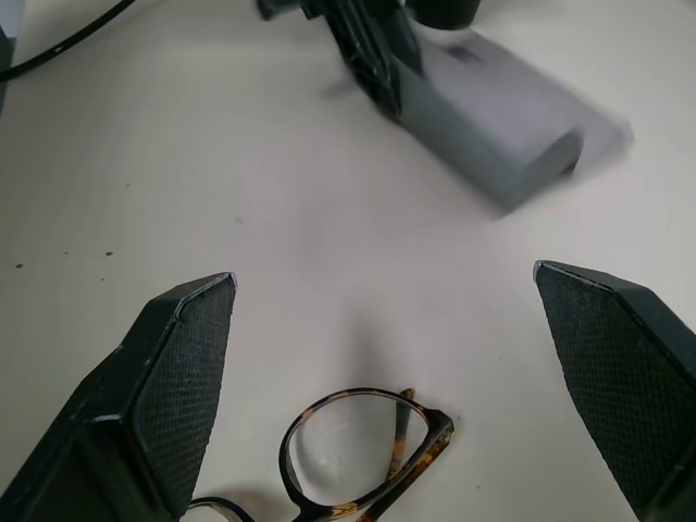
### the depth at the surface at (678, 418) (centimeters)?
6.0 centimeters

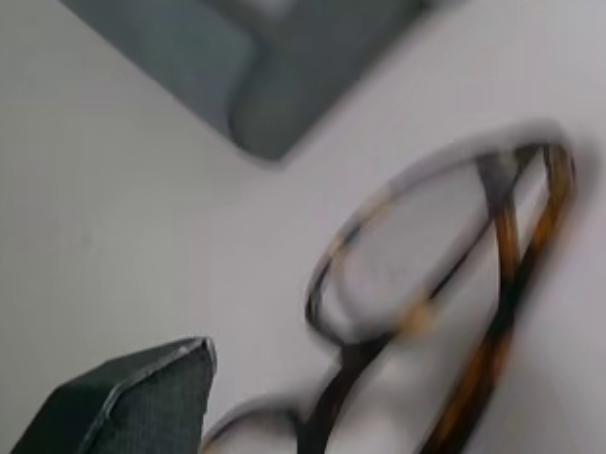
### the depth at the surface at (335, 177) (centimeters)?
18.0 centimeters

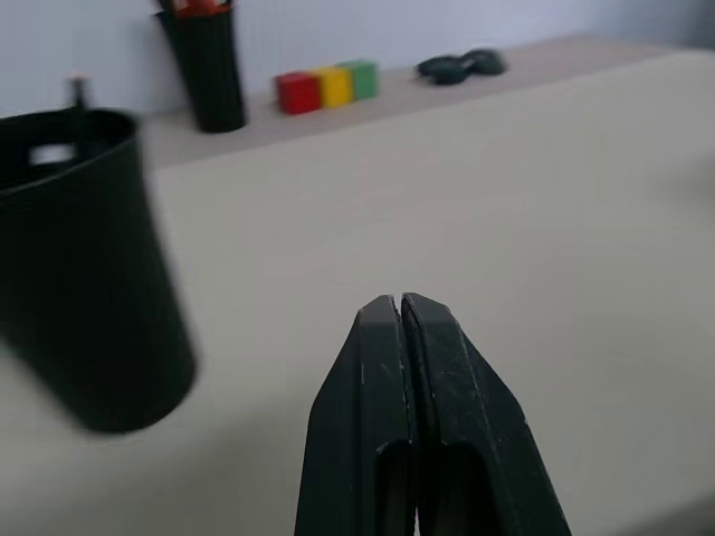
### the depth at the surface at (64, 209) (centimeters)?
12.4 centimeters

